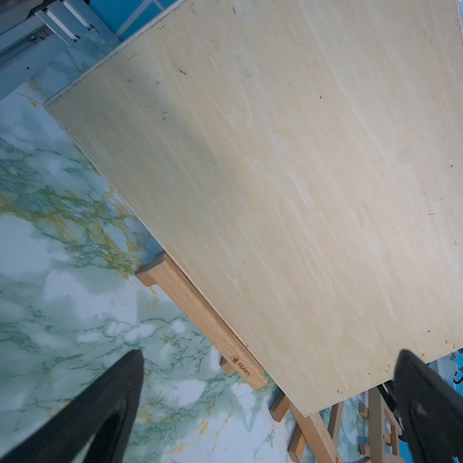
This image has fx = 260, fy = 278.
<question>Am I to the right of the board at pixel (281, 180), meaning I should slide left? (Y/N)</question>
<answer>N</answer>
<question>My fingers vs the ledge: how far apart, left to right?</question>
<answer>left by 6.7 centimeters</answer>
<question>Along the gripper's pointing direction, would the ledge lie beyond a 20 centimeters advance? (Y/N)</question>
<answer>N</answer>
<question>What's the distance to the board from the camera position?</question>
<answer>around 22.5 centimeters</answer>
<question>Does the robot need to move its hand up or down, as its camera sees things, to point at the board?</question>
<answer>up</answer>
